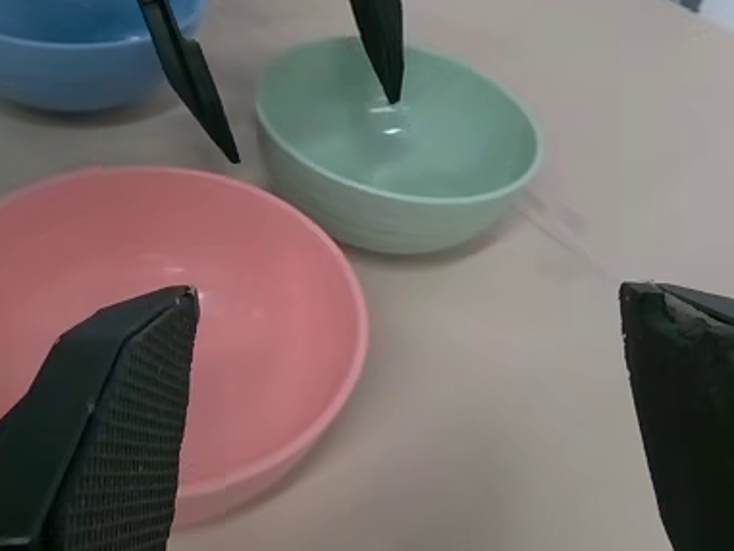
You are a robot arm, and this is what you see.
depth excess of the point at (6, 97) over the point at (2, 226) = 10.5 centimeters
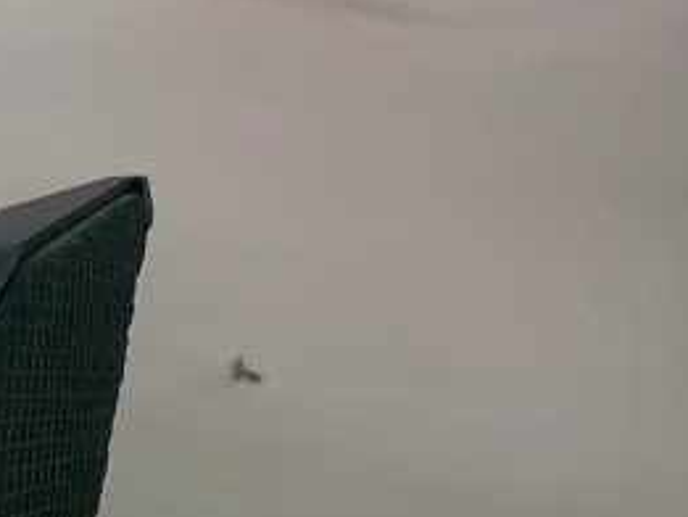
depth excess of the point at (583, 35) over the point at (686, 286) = 7.8 centimeters
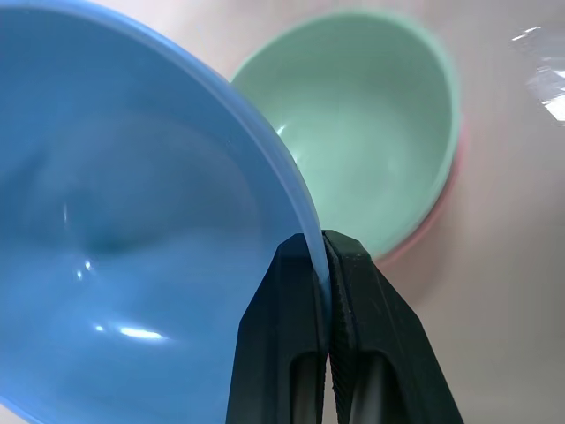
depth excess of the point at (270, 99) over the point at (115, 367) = 8.5 centimeters
